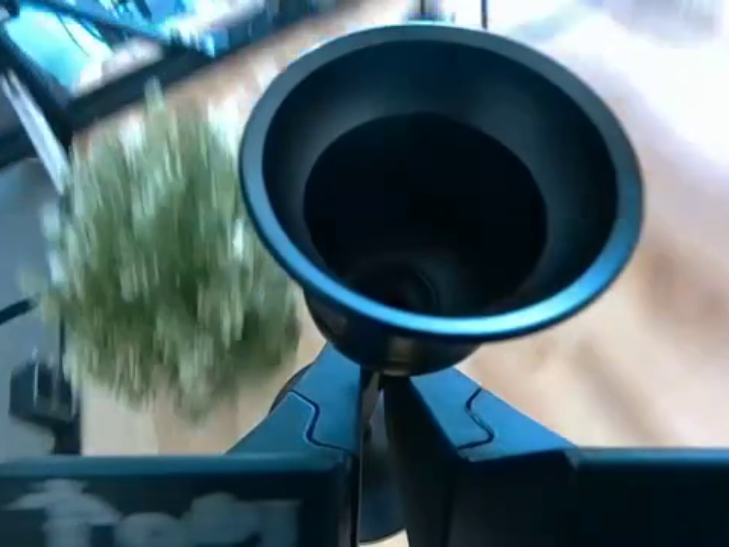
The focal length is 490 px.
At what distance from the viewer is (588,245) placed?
65 mm

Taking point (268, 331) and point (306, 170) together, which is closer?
point (306, 170)

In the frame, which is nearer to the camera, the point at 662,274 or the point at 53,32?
the point at 662,274

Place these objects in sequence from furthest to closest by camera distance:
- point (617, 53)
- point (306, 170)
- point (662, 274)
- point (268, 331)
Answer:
point (617, 53)
point (662, 274)
point (268, 331)
point (306, 170)

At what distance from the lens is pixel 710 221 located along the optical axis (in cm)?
38.9

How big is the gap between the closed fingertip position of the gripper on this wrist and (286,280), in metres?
0.167

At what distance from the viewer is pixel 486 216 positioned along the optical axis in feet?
0.293

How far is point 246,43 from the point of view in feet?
2.258

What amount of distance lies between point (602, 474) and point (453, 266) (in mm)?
63

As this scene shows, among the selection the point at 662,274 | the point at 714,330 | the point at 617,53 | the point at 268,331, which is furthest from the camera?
the point at 617,53

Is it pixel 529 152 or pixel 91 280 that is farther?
pixel 91 280

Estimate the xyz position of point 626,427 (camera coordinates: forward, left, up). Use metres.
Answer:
(0.325, -0.167, -0.098)

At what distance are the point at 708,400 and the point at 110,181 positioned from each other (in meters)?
0.378

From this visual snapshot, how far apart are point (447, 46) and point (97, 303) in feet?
0.763

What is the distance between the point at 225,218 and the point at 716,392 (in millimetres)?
319

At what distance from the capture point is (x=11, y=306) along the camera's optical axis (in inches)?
60.02

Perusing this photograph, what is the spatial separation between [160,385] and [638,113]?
46.0 cm

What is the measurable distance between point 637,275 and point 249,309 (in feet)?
0.943

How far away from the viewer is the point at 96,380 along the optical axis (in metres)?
0.281

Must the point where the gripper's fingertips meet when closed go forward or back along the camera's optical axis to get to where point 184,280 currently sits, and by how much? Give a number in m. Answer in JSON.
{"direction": "forward", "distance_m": 0.138}

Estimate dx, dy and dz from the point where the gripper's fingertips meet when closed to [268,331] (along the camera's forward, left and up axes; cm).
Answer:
(17.1, 5.9, -1.5)

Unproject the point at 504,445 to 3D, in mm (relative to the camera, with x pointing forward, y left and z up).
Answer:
(62, -17, -21)

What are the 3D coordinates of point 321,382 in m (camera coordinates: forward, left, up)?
(0.078, 0.007, -0.017)

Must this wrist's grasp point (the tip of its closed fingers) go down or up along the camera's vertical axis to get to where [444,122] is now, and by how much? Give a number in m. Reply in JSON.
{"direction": "up", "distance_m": 0.043}

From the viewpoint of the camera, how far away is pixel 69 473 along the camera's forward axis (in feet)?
0.106

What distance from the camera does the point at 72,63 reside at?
0.691 m

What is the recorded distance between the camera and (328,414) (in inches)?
2.68
